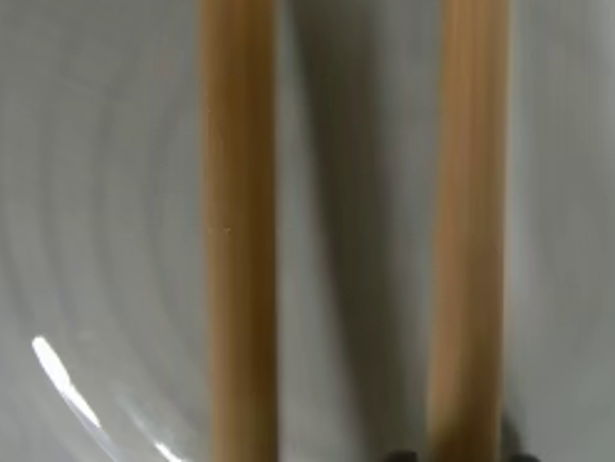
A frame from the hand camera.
How far is the spot at (608, 127) to the spot at (157, 239), in mm?
Somewhere around 58 millimeters.

From the camera's point of view, which is nearer: the spot at (608, 127) or the spot at (308, 376)?
The spot at (608, 127) is closer.

Judging by depth only, is the spot at (579, 440) nearer to the viewer than the spot at (78, 423)? Write 1 for yes and 0 for no.
1

Tell me which of the spot at (135, 443) and the spot at (239, 177) sits nearer to the lens.
The spot at (239, 177) is nearer.

The spot at (157, 239) is how far from the camera, in mm?
The spot at (157, 239) sits about 107 millimeters away.

